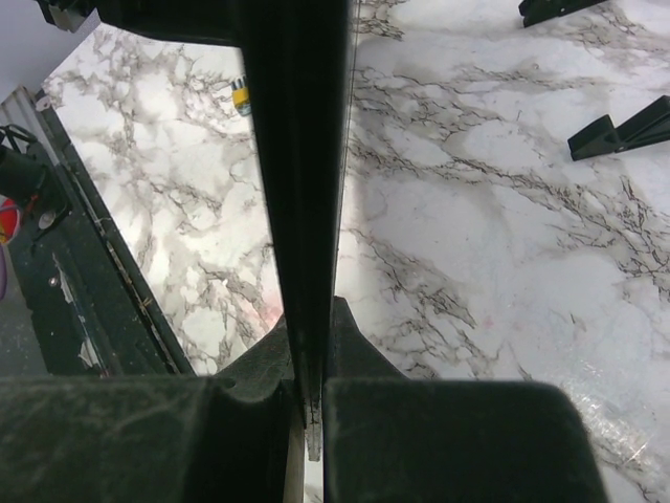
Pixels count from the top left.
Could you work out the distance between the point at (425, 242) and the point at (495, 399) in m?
The segment joining the point at (425, 242) and the point at (495, 399) has a length of 0.312 m.
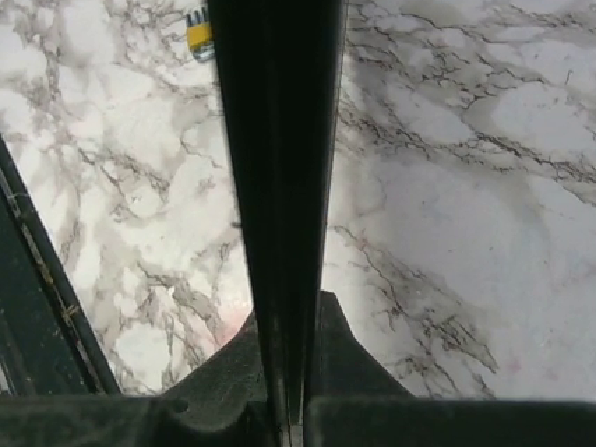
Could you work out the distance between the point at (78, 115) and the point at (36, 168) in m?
The segment joining the point at (78, 115) and the point at (36, 168) has a length of 0.065 m.
